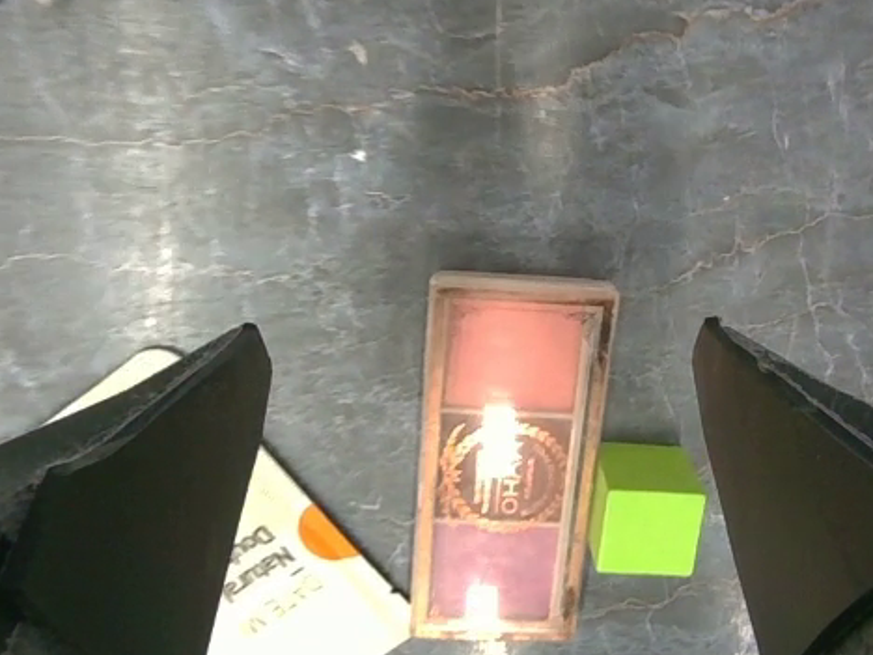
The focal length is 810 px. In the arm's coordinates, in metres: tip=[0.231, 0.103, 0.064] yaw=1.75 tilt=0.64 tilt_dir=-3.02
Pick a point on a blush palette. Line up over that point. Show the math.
Blush palette: at (517, 329)
Going straight down, the gripper lands at: (473, 268)
Offset right in the picture ≈ 0.011 m
Offset up in the picture ≈ -0.014 m
Picture right, in the arm's axes = (cos(yaw), sin(yaw)) = (cos(1.75), sin(1.75)) = (-0.178, 0.984)
Picture up, in the arm's axes = (-sin(yaw), cos(yaw)) = (-0.984, -0.178)
Move = offset right × picture right + offset up × picture up = 0.011 × (-0.178, 0.984) + (-0.014) × (-0.984, -0.178) = (0.012, 0.013) m
Goal = tip + move = (0.231, 0.103) + (0.012, 0.013) = (0.243, 0.116) m
Length of the move = √(0.012² + 0.013²) = 0.018 m
Lined up before the move (within 0.02 m)? 0.018 < 0.02, so yes
